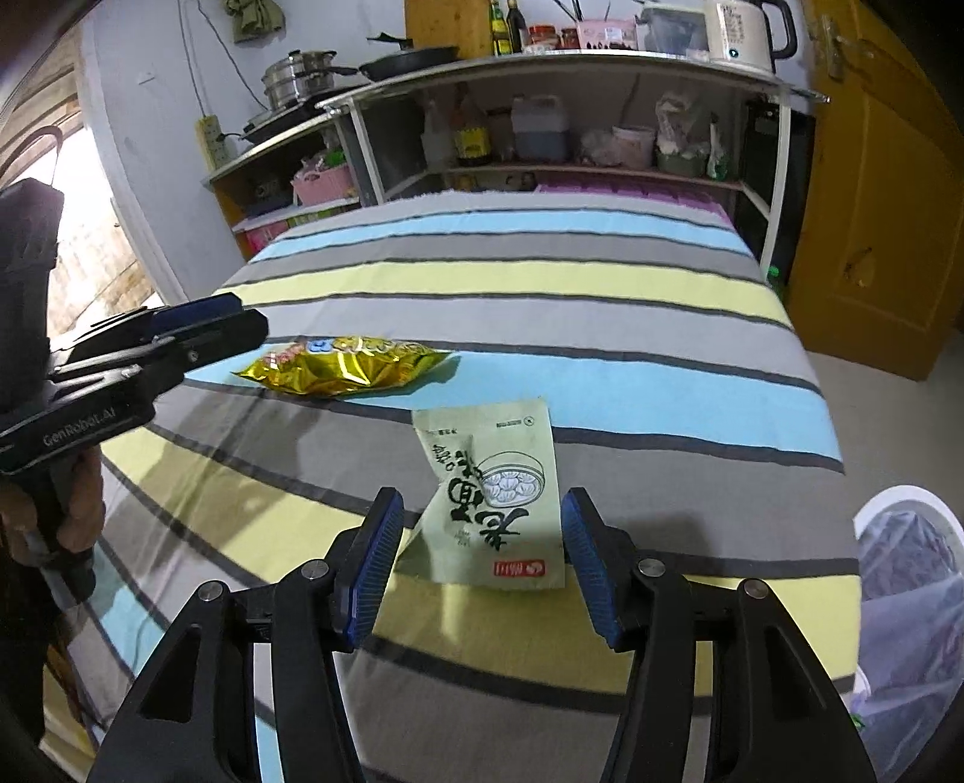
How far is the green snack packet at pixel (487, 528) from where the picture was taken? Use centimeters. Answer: Roughly 13.1 cm.
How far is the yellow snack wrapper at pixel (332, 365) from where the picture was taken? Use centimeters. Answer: Roughly 18.5 cm.
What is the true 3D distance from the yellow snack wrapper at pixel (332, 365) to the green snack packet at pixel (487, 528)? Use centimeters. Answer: Roughly 11.7 cm.
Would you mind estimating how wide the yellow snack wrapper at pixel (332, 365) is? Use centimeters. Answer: Roughly 3.1 cm.
